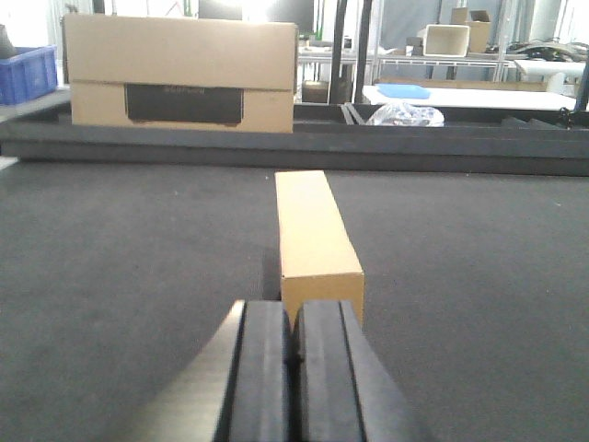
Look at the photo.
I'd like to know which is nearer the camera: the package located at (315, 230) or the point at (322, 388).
point at (322, 388)

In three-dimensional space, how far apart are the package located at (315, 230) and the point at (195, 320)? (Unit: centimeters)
20.3

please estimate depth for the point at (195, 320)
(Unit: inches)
19.3

